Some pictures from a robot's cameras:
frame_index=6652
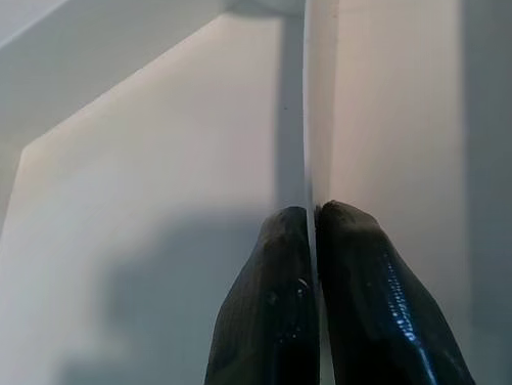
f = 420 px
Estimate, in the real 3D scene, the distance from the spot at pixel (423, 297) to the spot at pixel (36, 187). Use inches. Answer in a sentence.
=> The distance of the spot at pixel (423, 297) from the spot at pixel (36, 187) is about 6.1 inches.
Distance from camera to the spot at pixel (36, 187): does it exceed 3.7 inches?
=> yes
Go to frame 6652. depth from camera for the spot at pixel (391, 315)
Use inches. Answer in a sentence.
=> Measured from the camera, the spot at pixel (391, 315) is 2.4 inches away.
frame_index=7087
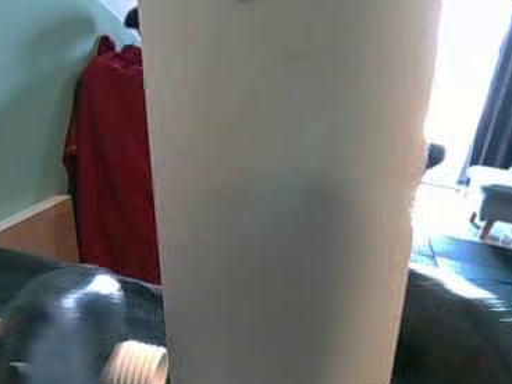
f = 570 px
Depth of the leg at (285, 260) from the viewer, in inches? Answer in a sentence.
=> From the viewpoint of this photo, the leg at (285, 260) is 2.8 inches away.
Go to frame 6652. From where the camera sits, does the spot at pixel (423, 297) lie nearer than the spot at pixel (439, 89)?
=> yes
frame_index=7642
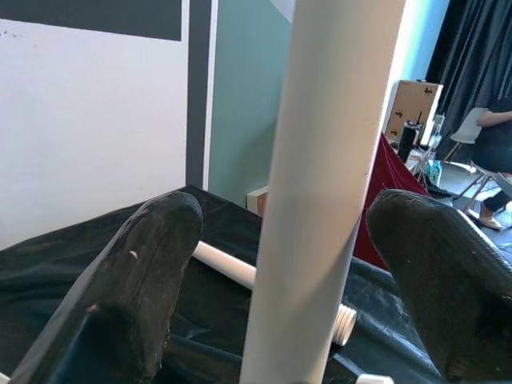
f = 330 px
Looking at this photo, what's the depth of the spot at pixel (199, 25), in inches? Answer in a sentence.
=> Seen from the camera, the spot at pixel (199, 25) lies at a depth of 32.6 inches.
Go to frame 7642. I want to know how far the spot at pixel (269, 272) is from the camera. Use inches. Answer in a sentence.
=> Relative to the camera, the spot at pixel (269, 272) sits at a depth of 3.7 inches.
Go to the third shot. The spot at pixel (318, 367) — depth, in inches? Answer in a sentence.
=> Relative to the camera, the spot at pixel (318, 367) sits at a depth of 3.9 inches.
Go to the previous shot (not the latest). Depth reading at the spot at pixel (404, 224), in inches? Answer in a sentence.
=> The z-distance from the camera to the spot at pixel (404, 224) is 3.0 inches.
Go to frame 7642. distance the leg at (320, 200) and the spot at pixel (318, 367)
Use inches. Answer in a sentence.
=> From the leg at (320, 200) to the spot at pixel (318, 367) it is 2.1 inches.
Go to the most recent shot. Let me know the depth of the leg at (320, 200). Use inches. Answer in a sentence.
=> The leg at (320, 200) is at a depth of 3.5 inches.
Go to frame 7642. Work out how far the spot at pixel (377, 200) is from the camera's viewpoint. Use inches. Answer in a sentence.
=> The depth of the spot at pixel (377, 200) is 3.8 inches.
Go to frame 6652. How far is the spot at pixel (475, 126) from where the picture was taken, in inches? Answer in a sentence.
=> The spot at pixel (475, 126) appears at a camera distance of 4.0 inches.
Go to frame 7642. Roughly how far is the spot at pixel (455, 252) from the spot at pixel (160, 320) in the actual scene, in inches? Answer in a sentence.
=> Taking depth into account, the spot at pixel (455, 252) and the spot at pixel (160, 320) are 2.5 inches apart.
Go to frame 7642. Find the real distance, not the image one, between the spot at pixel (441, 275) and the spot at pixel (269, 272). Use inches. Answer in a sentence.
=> The spot at pixel (441, 275) and the spot at pixel (269, 272) are 1.8 inches apart.
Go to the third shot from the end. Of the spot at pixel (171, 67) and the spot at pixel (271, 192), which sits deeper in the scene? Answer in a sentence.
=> Between the spot at pixel (171, 67) and the spot at pixel (271, 192), the more distant from the lens is the spot at pixel (171, 67).
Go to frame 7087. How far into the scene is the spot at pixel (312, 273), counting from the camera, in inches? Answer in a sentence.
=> The spot at pixel (312, 273) appears at a camera distance of 2.8 inches.
